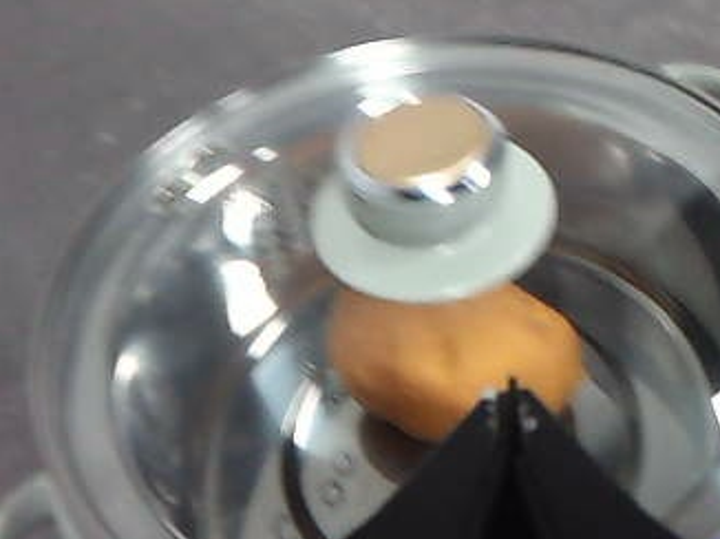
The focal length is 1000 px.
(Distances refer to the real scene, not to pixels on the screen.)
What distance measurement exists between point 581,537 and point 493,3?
588mm

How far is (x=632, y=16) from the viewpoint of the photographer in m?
0.607

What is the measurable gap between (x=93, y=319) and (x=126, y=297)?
14mm

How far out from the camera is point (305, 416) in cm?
40.4

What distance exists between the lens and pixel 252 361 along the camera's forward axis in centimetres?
38.7

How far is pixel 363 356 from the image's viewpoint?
1.172 feet

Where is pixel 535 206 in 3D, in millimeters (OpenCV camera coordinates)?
(50, -18, 284)

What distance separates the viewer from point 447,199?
270 mm

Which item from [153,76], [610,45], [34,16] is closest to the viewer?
[610,45]

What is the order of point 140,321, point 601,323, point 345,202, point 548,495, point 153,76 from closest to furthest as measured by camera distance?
point 548,495 → point 345,202 → point 140,321 → point 601,323 → point 153,76

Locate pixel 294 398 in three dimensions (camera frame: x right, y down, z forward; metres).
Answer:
(-0.025, 0.050, 0.402)

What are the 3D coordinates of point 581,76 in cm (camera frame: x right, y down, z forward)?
(8.6, -7.5, 37.9)

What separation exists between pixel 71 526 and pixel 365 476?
12.5 centimetres

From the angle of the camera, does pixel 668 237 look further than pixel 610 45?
No

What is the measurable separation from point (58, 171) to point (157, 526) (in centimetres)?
36.7

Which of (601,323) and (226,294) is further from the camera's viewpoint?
(601,323)

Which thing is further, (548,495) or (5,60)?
(5,60)

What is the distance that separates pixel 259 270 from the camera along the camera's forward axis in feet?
1.259

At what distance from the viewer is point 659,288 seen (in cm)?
39.2

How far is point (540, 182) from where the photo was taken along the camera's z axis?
28.8 cm

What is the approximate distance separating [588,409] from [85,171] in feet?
1.118

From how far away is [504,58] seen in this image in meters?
0.393

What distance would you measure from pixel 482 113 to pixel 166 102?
38.3 centimetres
